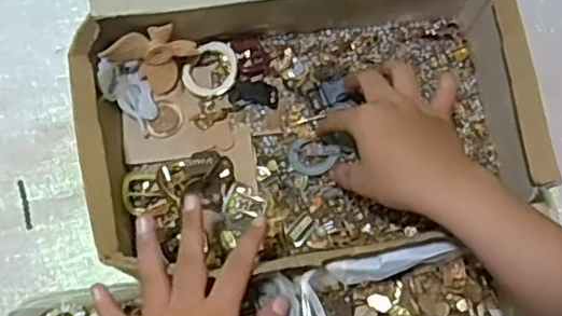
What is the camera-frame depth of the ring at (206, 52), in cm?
59.1
